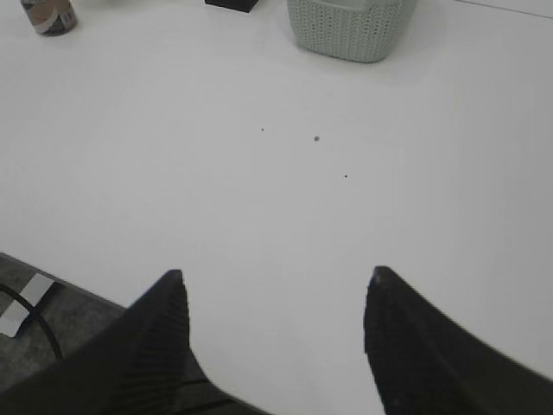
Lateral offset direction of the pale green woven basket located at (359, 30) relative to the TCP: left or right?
Right.
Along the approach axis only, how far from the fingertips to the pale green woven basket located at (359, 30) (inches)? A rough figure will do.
16 in.
